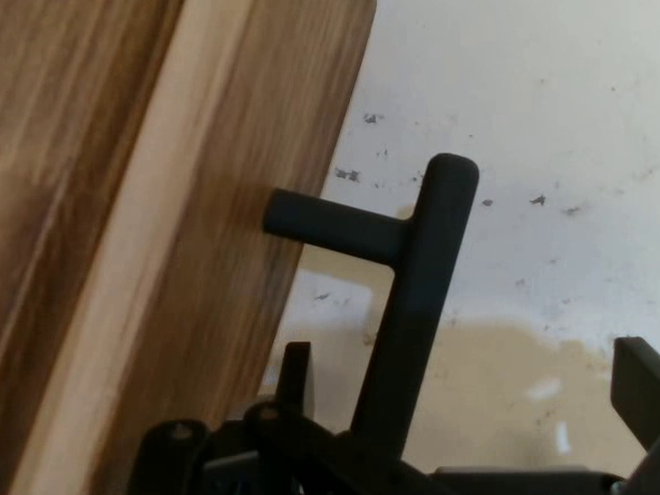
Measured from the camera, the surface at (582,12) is 26 cm away.
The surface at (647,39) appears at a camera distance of 25 cm.
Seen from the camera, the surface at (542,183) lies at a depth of 25 cm.
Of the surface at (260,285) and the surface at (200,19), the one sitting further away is the surface at (260,285).
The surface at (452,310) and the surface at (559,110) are 9 cm apart.
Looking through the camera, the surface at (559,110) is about 25 cm away.
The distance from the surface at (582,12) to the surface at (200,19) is 17 cm.
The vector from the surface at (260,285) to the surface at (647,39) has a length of 17 cm.
